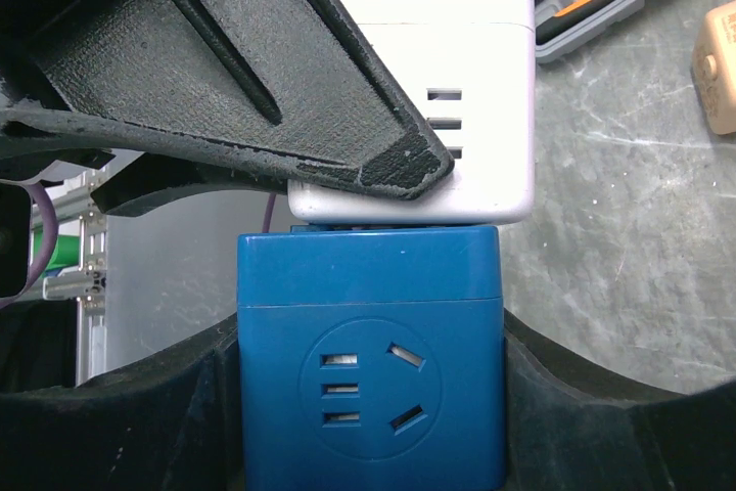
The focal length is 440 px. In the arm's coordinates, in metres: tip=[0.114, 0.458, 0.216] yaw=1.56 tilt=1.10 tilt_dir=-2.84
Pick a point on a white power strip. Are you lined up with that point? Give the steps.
White power strip: pixel (454, 45)
Spot straight below the gripper: (535, 303)
Offset right in the picture ≈ 0.047 m, ignoring height (the point only appears left of the landing spot because of the viewpoint)
Offset up in the picture ≈ 0.053 m
Picture right, in the arm's axes = (cos(yaw), sin(yaw)) = (cos(1.56), sin(1.56)) = (0.011, 1.000)
Picture up, in the arm's axes = (-sin(yaw), cos(yaw)) = (-1.000, 0.011)
Move = offset right * picture right + offset up * picture up = 0.047 * (0.011, 1.000) + 0.053 * (-1.000, 0.011) = (-0.052, 0.048) m
New position = tip + move = (0.114, 0.458) + (-0.052, 0.048) = (0.062, 0.506) m
Distance to move = sqrt((-0.052)^2 + 0.048^2) = 0.071 m
Lined up (within 0.02 m)? 0.071 >= 0.02, so no
